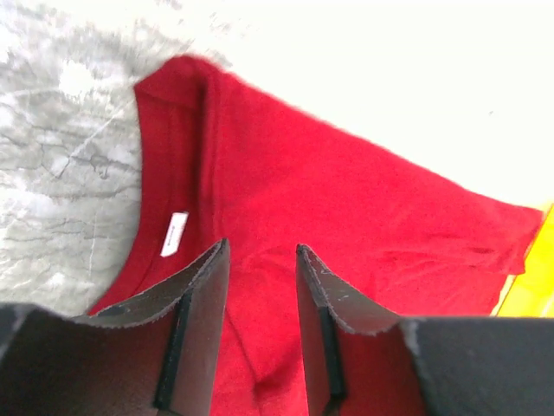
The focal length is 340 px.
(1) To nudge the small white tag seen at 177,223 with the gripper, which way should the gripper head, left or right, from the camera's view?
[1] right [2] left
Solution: [2] left
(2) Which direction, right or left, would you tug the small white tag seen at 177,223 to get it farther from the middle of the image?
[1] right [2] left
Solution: [2] left
